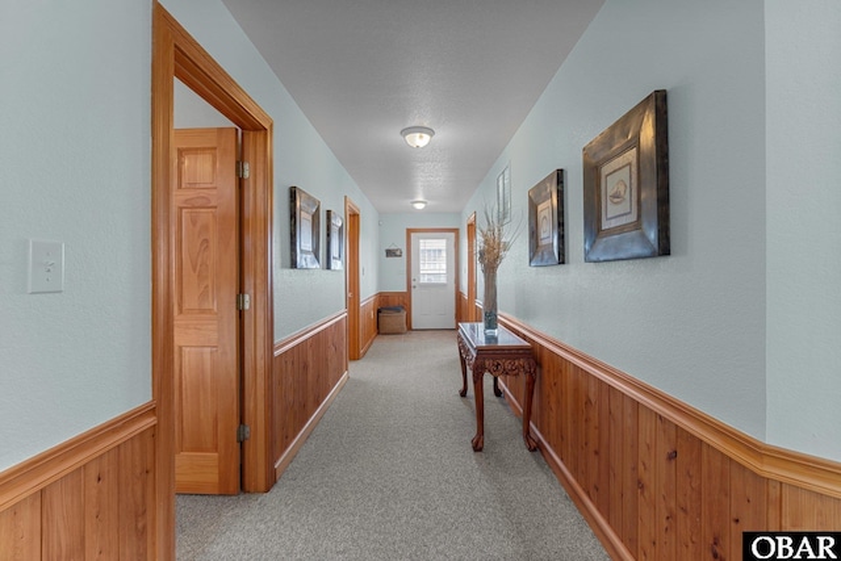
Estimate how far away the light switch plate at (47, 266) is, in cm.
88.5
